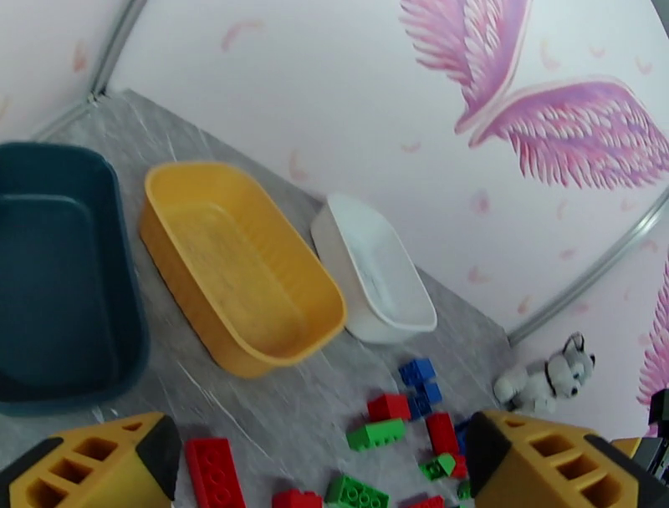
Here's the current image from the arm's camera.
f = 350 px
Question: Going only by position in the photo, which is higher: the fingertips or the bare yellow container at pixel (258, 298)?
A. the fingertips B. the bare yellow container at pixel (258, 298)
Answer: B

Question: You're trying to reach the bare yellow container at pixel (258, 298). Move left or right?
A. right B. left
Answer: B

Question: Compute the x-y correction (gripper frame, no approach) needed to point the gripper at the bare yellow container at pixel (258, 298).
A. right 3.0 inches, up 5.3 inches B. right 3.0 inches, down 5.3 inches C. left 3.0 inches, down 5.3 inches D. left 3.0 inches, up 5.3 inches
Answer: C

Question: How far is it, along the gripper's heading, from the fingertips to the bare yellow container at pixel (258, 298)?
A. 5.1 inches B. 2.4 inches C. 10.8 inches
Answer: C

